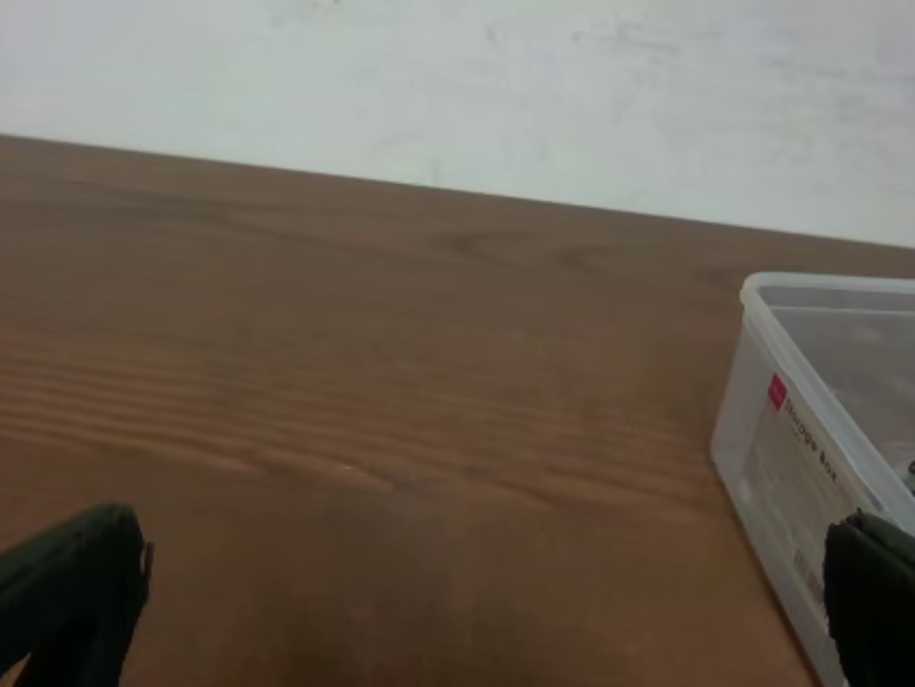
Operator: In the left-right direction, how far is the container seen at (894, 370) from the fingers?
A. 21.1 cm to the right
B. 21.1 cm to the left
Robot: A
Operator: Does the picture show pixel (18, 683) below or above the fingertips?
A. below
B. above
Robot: A
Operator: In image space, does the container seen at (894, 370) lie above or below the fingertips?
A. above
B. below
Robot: A
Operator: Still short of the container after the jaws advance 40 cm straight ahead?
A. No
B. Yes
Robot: A
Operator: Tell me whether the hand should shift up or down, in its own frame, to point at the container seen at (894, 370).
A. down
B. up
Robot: A
